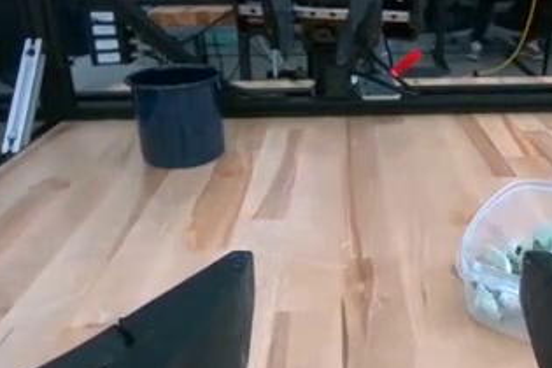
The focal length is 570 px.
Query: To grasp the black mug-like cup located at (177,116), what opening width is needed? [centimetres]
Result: 8.5 centimetres.
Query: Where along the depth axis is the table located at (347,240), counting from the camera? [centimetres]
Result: 46.0 centimetres.
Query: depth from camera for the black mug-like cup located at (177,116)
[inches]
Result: 22.7 inches.
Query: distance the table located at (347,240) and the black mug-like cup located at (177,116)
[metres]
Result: 0.237 metres.
